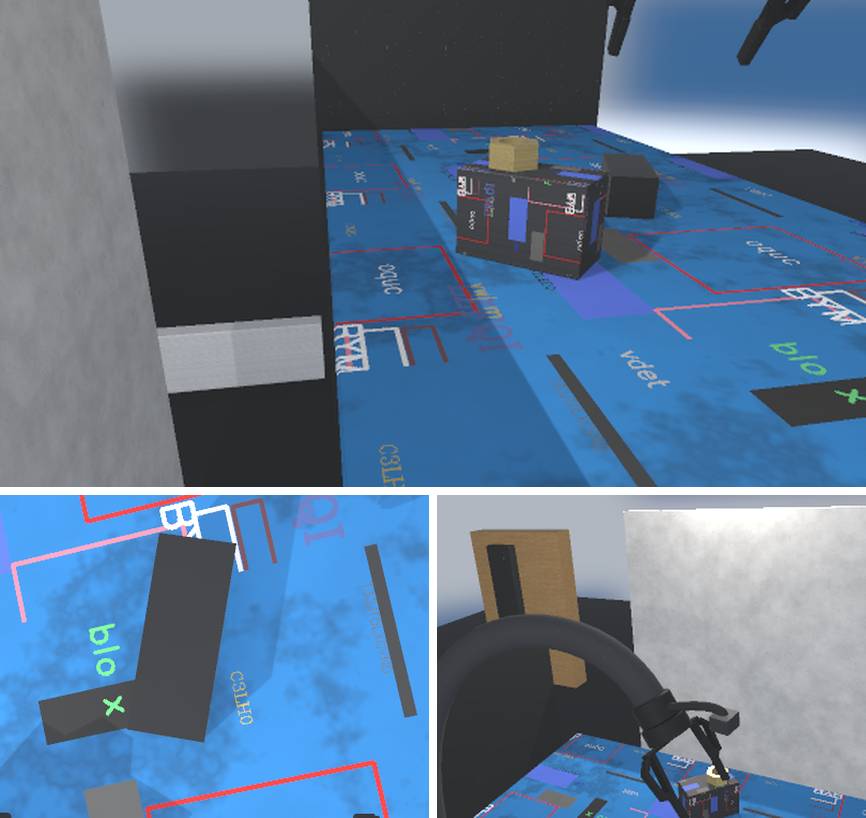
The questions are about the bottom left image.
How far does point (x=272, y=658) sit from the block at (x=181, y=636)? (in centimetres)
The block at (x=181, y=636) and point (x=272, y=658) are 7.2 cm apart.

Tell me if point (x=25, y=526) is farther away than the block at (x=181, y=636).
Yes.

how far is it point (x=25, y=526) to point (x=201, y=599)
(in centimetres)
Point (x=25, y=526) and point (x=201, y=599) sit about 14.6 cm from each other.

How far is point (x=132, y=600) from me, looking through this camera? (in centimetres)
Seen from the camera, point (x=132, y=600) lies at a depth of 30.6 cm.

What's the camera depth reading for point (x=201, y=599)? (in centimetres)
The depth of point (x=201, y=599) is 26.3 cm.

